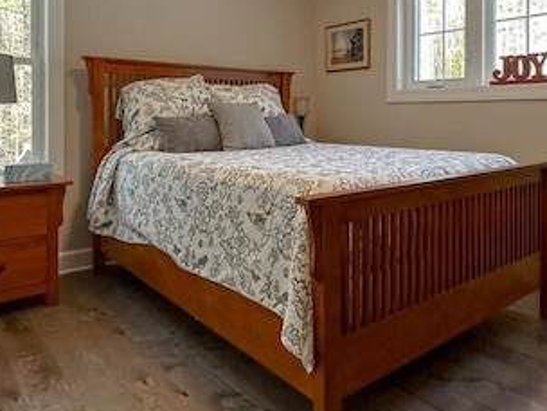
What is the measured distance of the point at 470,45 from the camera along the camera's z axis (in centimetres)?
322

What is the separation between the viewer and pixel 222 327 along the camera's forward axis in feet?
6.51

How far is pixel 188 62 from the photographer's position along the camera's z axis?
354 centimetres

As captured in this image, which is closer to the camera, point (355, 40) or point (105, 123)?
point (105, 123)

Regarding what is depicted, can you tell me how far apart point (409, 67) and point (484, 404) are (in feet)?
8.20

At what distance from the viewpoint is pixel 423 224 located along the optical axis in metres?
1.82

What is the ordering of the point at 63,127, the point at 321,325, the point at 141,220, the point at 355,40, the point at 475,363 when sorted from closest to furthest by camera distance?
1. the point at 321,325
2. the point at 475,363
3. the point at 141,220
4. the point at 63,127
5. the point at 355,40

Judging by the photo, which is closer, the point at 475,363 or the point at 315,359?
the point at 315,359

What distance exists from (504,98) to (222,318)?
2222mm

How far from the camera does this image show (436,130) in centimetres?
343

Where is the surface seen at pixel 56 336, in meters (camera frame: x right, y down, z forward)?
(-0.98, 0.57, 2.36)

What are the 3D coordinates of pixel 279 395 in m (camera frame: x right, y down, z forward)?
(0.02, 0.66, 1.89)

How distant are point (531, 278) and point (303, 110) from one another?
226 cm

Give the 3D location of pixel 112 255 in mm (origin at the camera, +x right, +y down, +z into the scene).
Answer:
(-951, 267, 3009)

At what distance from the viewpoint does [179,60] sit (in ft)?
11.5

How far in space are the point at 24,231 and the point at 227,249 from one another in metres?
1.28

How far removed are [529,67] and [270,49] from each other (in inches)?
77.8

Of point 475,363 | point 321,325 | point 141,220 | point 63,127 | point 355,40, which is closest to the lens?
point 321,325

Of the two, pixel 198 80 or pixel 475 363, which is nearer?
pixel 475 363

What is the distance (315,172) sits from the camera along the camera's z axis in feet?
6.18

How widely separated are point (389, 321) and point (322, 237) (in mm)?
465

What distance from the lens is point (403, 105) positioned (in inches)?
142

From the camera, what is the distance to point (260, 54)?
395 cm
